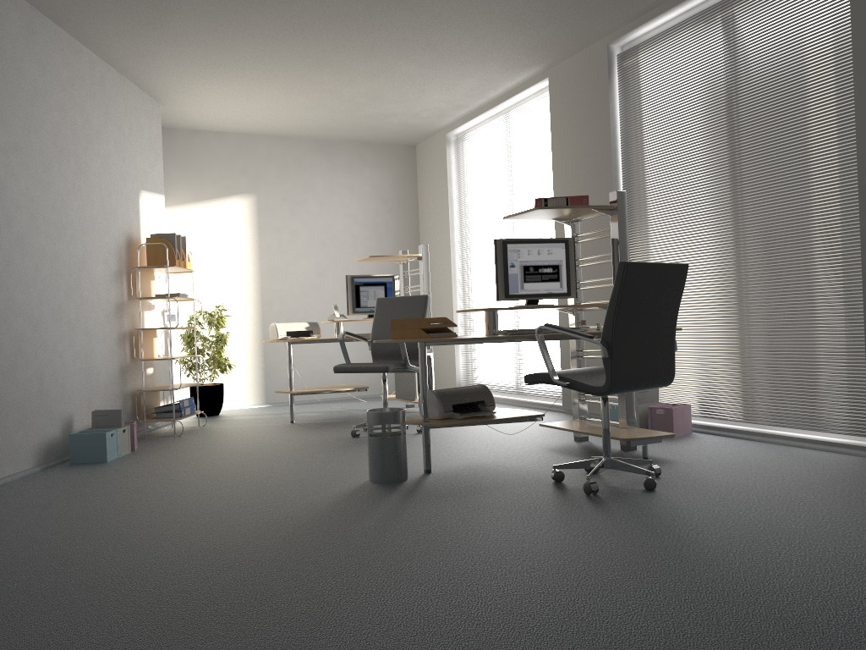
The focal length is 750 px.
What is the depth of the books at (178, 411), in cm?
635.0
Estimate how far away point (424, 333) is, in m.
4.235
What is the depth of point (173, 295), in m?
6.437
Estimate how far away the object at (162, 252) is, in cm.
630.1
